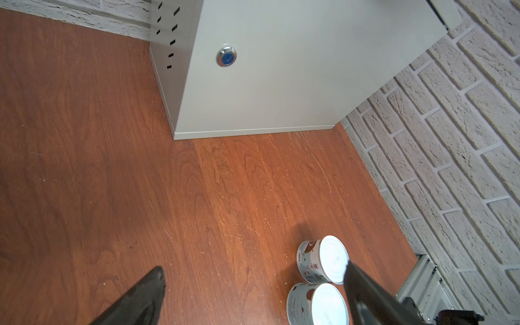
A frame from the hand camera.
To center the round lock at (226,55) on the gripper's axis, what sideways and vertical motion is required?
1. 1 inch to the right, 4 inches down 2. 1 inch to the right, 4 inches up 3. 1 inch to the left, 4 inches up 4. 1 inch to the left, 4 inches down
3.
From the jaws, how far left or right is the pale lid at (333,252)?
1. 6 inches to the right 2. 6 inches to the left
1.
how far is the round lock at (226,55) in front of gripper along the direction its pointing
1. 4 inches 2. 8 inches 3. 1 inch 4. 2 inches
2.
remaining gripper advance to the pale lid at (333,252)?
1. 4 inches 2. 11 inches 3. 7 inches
3.
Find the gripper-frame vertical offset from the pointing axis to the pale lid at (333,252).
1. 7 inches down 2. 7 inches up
1.
